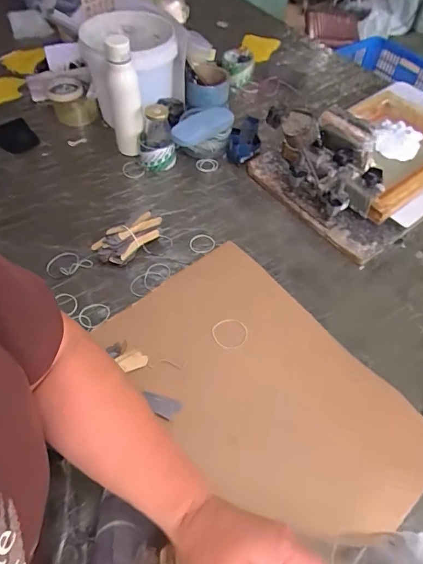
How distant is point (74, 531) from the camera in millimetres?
490

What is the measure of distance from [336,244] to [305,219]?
81mm

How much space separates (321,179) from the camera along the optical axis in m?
0.789

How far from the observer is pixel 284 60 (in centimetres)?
121.8

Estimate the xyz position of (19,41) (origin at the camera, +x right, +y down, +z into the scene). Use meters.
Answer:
(-0.566, -0.708, 1.162)

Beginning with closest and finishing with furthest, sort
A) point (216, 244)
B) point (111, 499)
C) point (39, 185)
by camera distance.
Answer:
point (111, 499), point (216, 244), point (39, 185)

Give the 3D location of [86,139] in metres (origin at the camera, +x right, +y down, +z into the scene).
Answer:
(-0.294, -0.336, 0.929)

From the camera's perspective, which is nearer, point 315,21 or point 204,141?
point 204,141

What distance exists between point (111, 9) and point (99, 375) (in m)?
0.953

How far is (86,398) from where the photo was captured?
1.124 ft

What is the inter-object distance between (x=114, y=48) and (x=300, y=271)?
53.0 cm

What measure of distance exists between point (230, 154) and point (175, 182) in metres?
0.143

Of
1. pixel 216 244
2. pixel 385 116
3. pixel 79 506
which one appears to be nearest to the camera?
pixel 79 506

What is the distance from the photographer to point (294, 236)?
0.781 meters

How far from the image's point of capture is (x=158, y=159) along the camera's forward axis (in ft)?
2.836

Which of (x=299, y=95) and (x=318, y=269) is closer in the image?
(x=318, y=269)

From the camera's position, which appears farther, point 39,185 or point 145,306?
point 39,185

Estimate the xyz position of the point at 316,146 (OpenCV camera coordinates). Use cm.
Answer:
(21.6, -27.8, 80.4)

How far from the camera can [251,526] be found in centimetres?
30.2

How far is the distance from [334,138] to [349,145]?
0.134 ft

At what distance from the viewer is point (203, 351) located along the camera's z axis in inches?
24.80

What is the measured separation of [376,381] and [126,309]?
41.3 centimetres

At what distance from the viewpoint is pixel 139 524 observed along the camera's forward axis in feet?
1.358
